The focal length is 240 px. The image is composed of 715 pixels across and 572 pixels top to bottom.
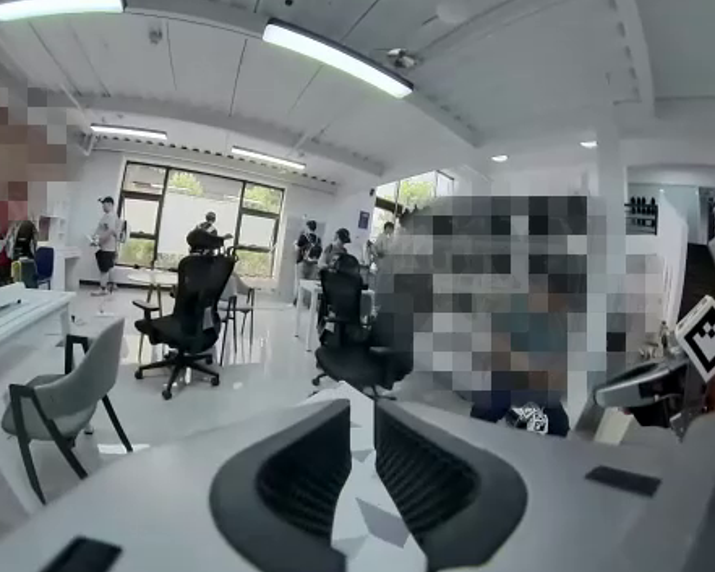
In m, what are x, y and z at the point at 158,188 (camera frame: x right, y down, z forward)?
(-3.932, -1.909, 3.835)

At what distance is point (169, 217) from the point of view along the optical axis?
4.032m

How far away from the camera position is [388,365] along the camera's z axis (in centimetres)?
138.5

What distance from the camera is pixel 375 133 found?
2927mm

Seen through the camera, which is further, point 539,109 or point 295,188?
point 295,188

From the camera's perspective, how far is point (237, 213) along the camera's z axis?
4.628 m

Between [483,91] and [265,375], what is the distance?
10.669 ft

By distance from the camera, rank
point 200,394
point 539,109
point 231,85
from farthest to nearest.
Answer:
point 231,85
point 539,109
point 200,394

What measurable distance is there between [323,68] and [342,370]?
255.3 centimetres

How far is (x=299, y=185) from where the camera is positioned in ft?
15.744

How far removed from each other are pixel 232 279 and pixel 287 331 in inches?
48.15

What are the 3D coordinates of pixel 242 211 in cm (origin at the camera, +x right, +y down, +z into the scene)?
(-232.7, -150.7, 455.3)

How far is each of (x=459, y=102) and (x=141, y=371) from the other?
3682 millimetres

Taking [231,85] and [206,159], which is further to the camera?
[206,159]

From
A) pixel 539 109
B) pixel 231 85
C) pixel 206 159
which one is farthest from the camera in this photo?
pixel 206 159

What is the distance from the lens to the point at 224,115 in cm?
263.7

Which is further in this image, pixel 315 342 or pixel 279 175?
pixel 279 175

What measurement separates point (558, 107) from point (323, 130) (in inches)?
109.75

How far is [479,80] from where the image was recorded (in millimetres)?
1619

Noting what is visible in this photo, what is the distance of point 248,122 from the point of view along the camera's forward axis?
110.80 inches

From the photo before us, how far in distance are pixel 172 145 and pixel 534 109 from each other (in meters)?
5.525

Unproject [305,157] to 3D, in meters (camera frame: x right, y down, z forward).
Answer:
(-0.905, -2.238, 3.917)

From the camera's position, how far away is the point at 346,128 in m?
2.898
